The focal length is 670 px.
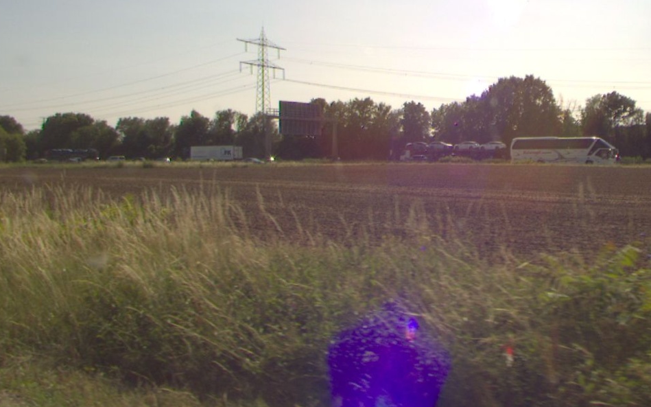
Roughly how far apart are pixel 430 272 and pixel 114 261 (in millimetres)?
3049

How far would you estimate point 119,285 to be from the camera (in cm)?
708

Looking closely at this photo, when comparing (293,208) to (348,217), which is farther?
(293,208)

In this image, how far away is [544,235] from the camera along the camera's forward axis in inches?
516

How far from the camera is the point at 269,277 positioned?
6.23 metres

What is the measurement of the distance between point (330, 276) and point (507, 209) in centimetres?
1358

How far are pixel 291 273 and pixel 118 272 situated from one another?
1.61m

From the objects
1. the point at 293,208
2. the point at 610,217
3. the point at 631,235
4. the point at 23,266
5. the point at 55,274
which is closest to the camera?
the point at 55,274

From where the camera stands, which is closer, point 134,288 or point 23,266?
point 134,288

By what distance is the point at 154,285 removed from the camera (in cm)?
659

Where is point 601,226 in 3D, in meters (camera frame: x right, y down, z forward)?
(6.23, 0.53, 14.52)

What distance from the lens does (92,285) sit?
6.53m

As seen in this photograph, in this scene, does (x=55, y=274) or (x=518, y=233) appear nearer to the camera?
(x=55, y=274)

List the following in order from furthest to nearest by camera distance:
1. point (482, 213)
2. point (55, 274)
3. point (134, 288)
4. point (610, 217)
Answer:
point (482, 213)
point (610, 217)
point (55, 274)
point (134, 288)

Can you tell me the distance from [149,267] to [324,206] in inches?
532

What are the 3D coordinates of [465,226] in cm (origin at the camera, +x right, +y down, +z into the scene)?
(313, 50, 1474)

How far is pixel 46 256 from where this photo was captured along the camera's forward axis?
763 cm

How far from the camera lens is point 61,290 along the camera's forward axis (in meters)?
7.10

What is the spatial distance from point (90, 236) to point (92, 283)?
2.18 metres

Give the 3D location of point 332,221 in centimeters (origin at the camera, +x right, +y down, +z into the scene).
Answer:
(22, 40, 1619)

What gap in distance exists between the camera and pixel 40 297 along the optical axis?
705 centimetres

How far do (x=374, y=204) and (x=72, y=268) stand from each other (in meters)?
14.6

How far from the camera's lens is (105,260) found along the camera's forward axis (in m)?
7.87
